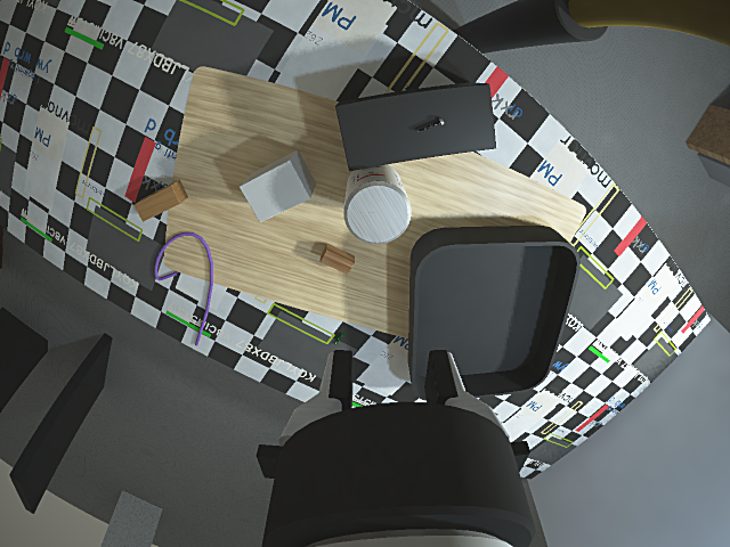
What's the range from the camera to the bin at x=491, y=304 (cm)? Answer: 59.5 cm
How far away does the can at x=376, y=204 sit from the point where this was shot (cm)? Answer: 39.9 cm
I need to know: is the block at x=337, y=259 over 40 cm from the camera? Answer: Yes
